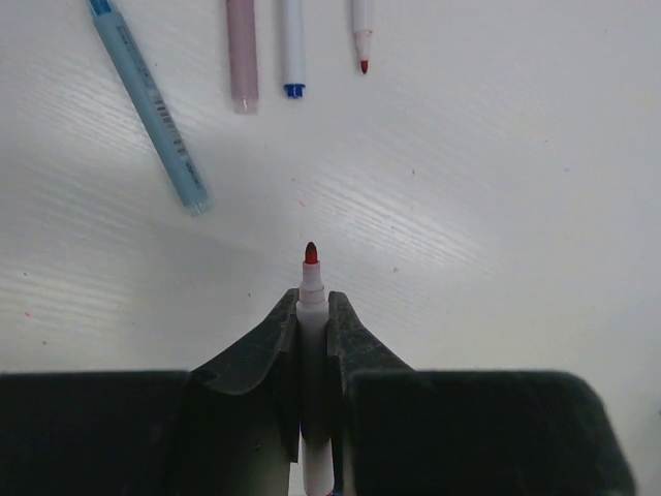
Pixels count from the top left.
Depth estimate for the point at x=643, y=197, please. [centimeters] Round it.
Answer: 26
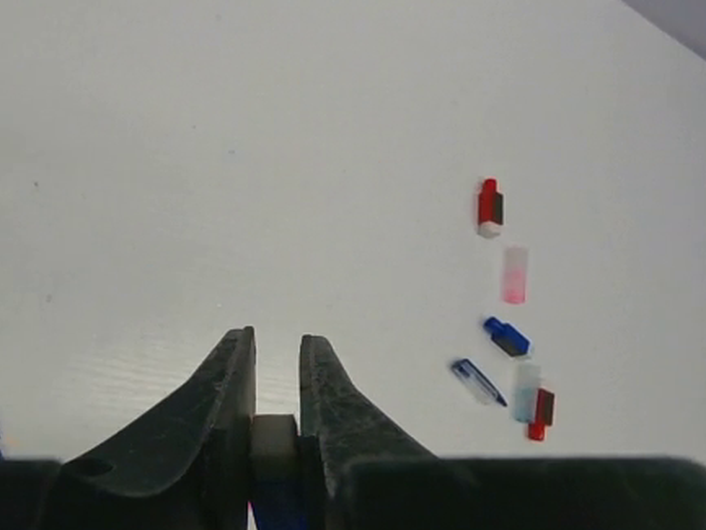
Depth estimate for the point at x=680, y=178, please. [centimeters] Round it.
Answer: 64
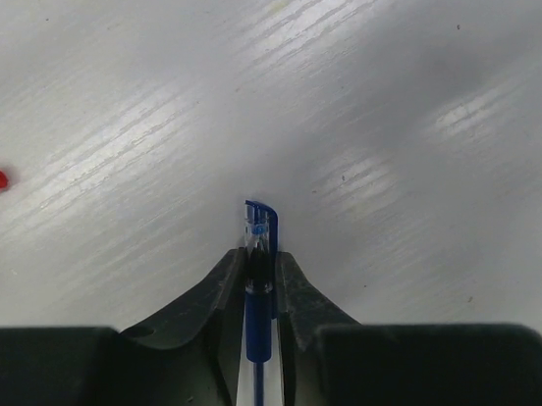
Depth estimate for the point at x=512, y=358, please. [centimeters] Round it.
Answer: 3
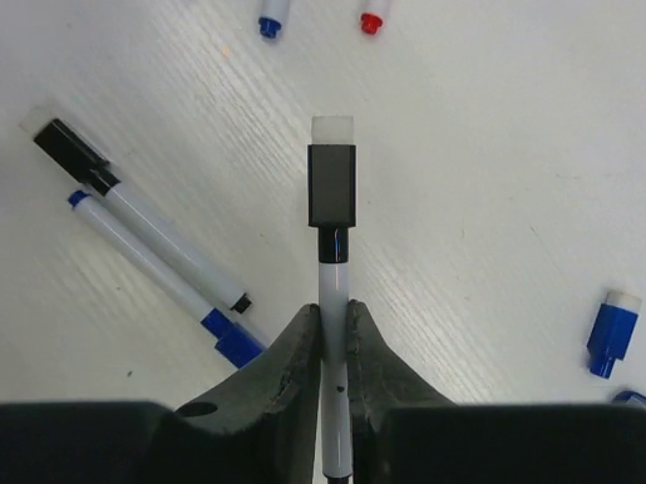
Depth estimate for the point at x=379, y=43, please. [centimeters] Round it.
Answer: 21
